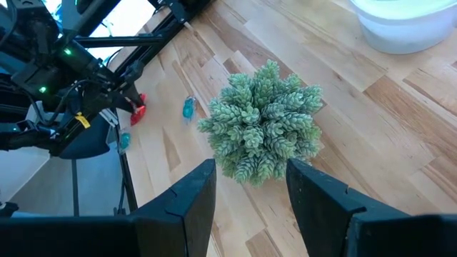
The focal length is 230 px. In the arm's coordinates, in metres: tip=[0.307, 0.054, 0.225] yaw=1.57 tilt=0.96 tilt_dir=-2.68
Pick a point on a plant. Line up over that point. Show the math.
Plant: at (264, 131)
Going straight down, the gripper lands at: (341, 214)
Gap right in the image ≈ -0.044 m
Gap up in the image ≈ 0.078 m
Image right, in the arm's axes = (cos(yaw), sin(yaw)) = (cos(1.57), sin(1.57)) = (0.001, 1.000)
Image up, in the arm's axes = (-sin(yaw), cos(yaw)) = (-1.000, 0.001)
Move = gap right · image right + gap up · image up = -0.044 · (0.001, 1.000) + 0.078 · (-1.000, 0.001) = (-0.078, -0.044) m
Target = tip + move = (0.307, 0.054) + (-0.078, -0.044) = (0.229, 0.010) m
Distance to move = √((-0.078)² + (-0.044)²) = 0.090 m
Lined up before moving (within 0.02 m)? 0.090 ≥ 0.02, so no
